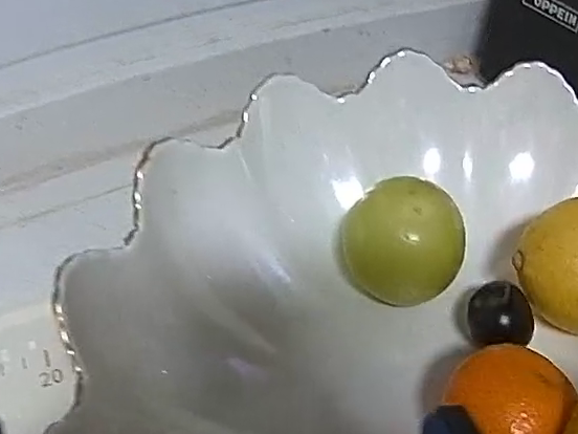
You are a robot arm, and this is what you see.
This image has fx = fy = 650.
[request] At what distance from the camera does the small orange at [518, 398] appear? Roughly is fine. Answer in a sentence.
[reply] I'd estimate 171 millimeters.
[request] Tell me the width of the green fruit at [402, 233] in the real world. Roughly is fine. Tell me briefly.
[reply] Around 47 millimeters across.
